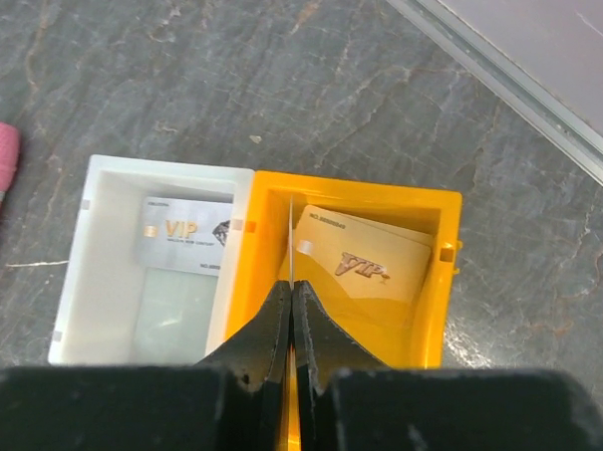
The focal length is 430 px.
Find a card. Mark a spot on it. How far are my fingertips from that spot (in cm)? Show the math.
Where the fingertips would meet: pixel (293, 290), depth ~ 14.9 cm
Card: pixel (182, 236), depth ~ 32.4 cm
Ahead = object depth - fingertip depth = 32.4 - 14.9 = 17.5 cm
Right of the fingertips ~ -8.5 cm
Down from the fingertips ~ -2.0 cm
Distance = sqrt(ahead**2 + right**2 + down**2) = sqrt(17.5**2 + (-8.5)**2 + (-2.0)**2) = 19.6 cm
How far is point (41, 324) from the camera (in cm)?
37.9
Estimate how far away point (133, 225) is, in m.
0.328
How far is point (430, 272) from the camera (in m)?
0.242
